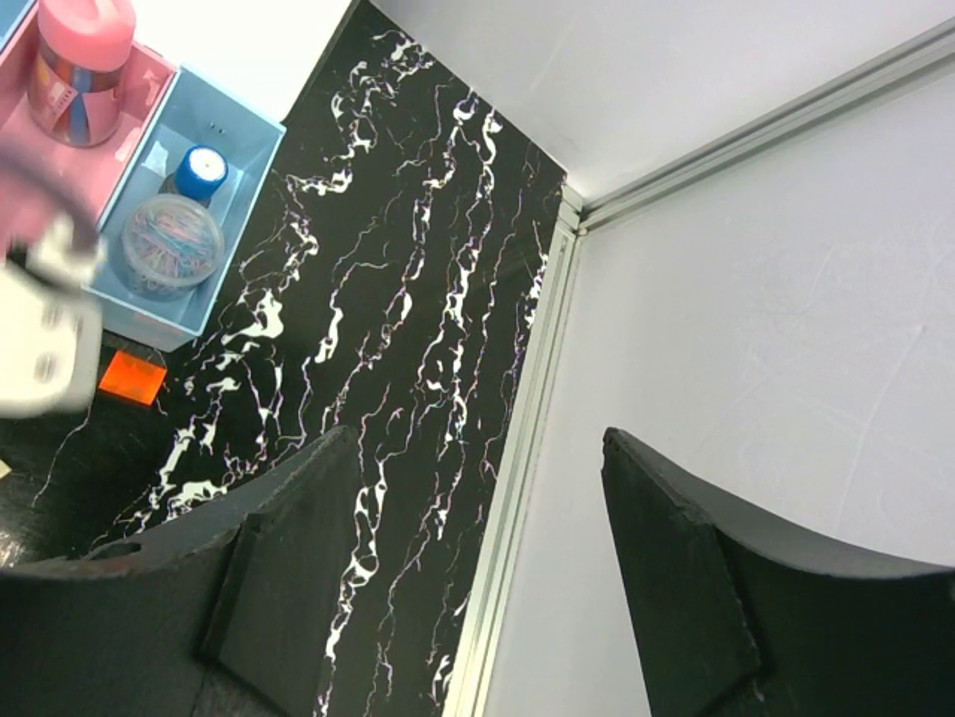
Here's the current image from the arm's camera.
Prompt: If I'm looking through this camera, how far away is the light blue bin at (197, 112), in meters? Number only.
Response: 0.412

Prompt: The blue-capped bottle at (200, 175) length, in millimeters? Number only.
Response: 38

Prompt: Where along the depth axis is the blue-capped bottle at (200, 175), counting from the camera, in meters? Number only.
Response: 0.381

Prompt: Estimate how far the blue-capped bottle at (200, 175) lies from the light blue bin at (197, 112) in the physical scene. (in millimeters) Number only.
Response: 65

